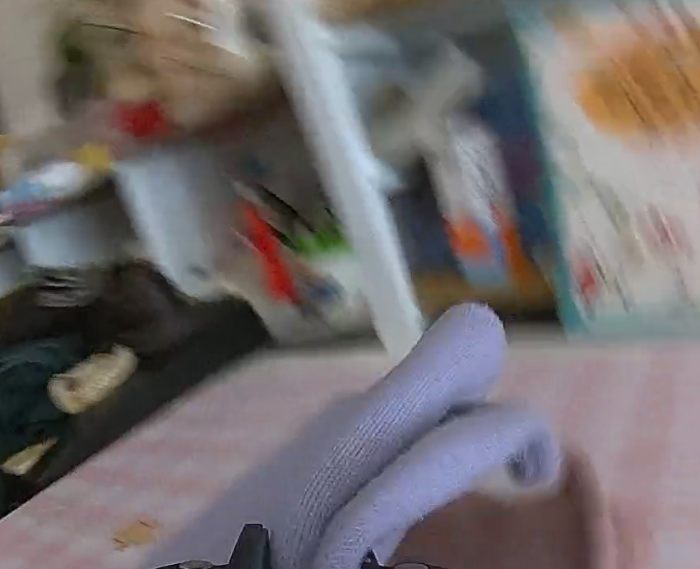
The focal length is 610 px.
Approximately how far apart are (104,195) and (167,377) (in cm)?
62.0

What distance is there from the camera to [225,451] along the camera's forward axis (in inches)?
18.21

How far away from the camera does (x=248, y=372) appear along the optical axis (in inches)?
26.50

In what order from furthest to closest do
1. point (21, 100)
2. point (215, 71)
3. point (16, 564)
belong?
1. point (21, 100)
2. point (215, 71)
3. point (16, 564)

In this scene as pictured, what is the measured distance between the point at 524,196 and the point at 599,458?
320 mm

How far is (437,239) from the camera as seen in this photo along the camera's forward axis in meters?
0.623

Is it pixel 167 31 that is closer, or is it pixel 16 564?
pixel 16 564

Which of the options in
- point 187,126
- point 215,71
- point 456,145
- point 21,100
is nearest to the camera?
point 456,145

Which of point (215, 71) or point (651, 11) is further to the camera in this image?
point (215, 71)

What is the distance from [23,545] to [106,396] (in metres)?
0.233

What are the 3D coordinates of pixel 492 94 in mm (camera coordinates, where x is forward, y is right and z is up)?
(564, 137, 186)

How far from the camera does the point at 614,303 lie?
45.9 centimetres

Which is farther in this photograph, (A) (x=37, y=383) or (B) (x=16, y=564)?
(A) (x=37, y=383)

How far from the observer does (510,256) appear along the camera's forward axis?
55.9 centimetres

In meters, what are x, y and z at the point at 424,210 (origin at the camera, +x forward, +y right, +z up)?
(0.620, 0.075, 0.076)

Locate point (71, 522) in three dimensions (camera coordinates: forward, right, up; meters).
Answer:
(0.405, -0.211, -0.175)

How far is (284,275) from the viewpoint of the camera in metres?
0.704

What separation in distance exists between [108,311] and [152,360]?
0.312 feet

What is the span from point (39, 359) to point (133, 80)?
0.397m

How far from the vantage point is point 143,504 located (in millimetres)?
407

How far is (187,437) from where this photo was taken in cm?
52.3

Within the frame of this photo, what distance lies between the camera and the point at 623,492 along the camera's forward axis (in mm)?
265
